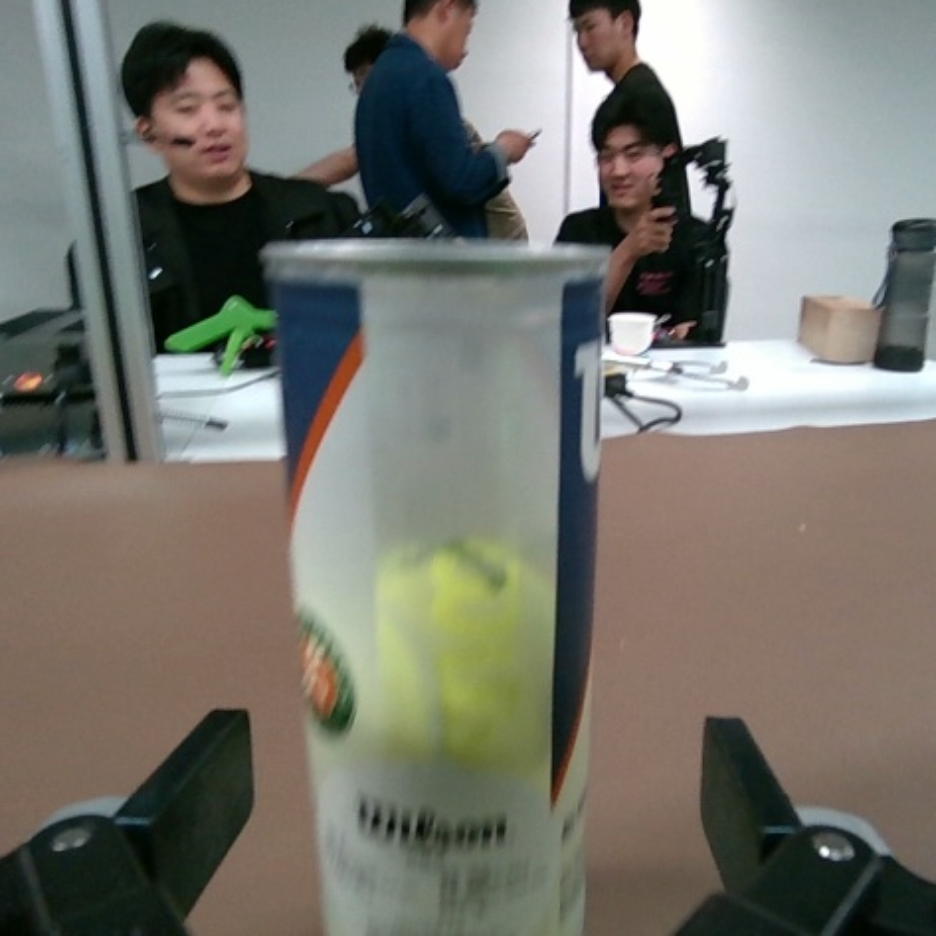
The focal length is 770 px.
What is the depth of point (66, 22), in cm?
53.2
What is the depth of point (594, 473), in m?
0.172
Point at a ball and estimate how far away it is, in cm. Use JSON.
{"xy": [452, 650], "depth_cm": 16.0}
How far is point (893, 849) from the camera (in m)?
0.278
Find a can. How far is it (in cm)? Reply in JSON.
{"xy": [444, 602], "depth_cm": 15.6}
